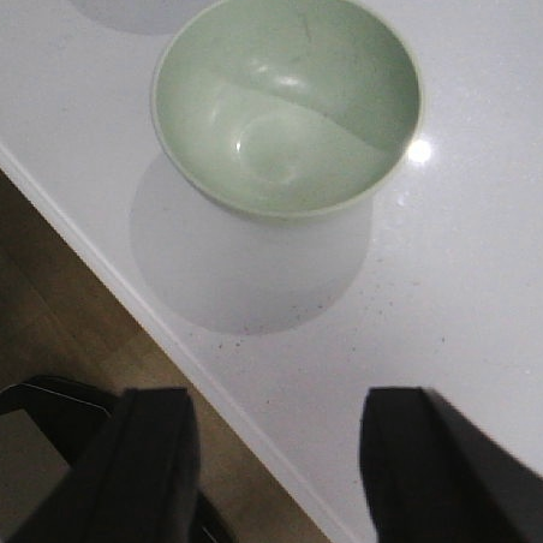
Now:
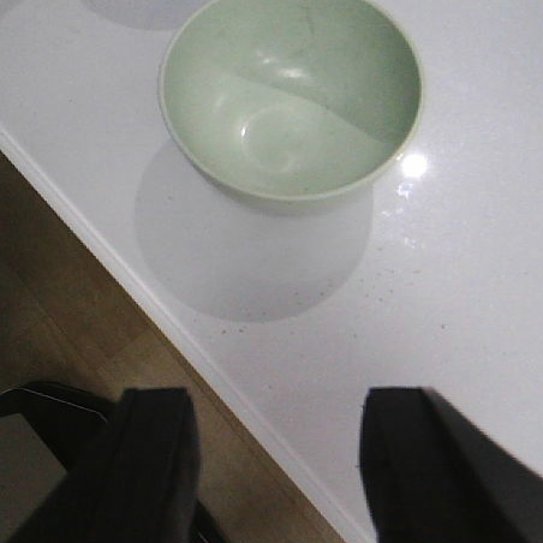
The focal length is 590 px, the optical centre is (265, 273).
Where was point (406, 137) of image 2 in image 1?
[406, 147]
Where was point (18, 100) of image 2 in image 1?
[11, 108]
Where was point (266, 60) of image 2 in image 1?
[262, 68]
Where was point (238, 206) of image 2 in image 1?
[235, 216]
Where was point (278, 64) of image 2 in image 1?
[274, 71]
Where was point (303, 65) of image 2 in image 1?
[300, 72]
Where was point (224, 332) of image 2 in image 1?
[221, 346]
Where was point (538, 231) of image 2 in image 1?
[540, 240]
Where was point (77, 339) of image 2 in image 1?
[79, 333]
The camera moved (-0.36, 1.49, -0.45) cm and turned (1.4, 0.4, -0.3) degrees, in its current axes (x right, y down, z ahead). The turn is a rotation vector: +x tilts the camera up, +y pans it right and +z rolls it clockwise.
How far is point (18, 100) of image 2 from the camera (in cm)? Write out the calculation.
Same point in image 1: (11, 108)
Lens distortion: small
With the camera's turn undone = (11, 108) rotated by (-1.4, -0.4, 0.3) degrees = (9, 122)
Parallax in y = 122 − 100 = 22 px
Pixels from centre = 122 − 273 = -151 px
Depth = (focal length × move down − pixels from centre × move ahead) ÷ parallax = (590 × 1.49 − (-151) × (-0.45)) ÷ 22 = (879.1 − 67.95) ÷ 22 = 811.15 ÷ 22 = 36.9 cm
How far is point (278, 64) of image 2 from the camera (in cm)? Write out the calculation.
Same point in image 1: (274, 71)
Lens distortion: small
With the camera's turn undone = (274, 71) rotated by (-1.4, -0.4, 0.3) degrees = (271, 87)
Parallax in y = 87 − 64 = 23 px
Pixels from centre = 87 − 273 = -186 px
Depth = (focal length × move down − pixels from centre × move ahead) ÷ parallax = (590 × 1.49 − (-186) × (-0.45)) ÷ 23 = (879.1 − 83.7) ÷ 23 = 795.4 ÷ 23 = 34.6 cm
